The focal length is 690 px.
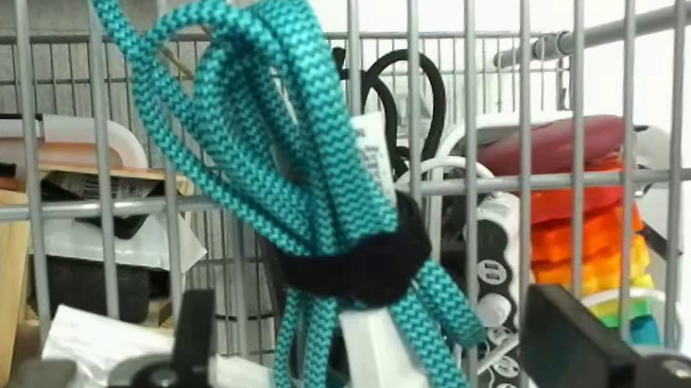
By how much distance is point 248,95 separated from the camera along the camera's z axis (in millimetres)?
187

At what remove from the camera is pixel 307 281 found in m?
0.185

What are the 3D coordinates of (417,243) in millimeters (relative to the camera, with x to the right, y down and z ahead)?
(18, 13, 185)

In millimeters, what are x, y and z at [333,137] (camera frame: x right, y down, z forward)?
(-3, -14, 174)

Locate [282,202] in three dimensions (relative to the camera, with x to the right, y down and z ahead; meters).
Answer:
(-0.017, 0.002, 0.181)

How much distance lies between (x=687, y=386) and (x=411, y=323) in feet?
0.228

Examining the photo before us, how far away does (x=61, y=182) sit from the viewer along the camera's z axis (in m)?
0.560

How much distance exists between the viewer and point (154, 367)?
12.3 cm

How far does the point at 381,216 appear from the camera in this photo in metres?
0.181

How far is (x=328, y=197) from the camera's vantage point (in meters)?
0.181

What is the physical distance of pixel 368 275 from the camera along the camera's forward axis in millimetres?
180

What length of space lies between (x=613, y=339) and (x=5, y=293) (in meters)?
0.421

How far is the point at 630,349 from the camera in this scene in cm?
14.7

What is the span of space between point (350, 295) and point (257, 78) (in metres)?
0.063

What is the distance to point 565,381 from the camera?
16.4cm

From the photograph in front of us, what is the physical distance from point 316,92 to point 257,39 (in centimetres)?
2.0
